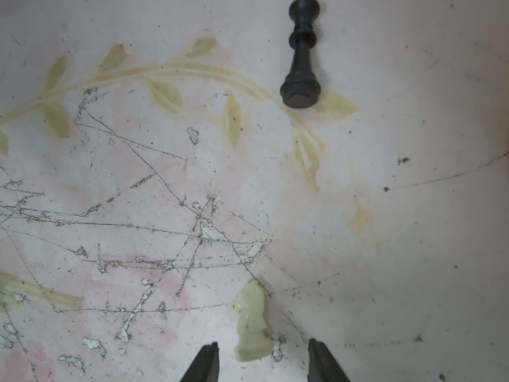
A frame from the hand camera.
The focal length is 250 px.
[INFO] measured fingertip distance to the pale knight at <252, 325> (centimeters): 2.1
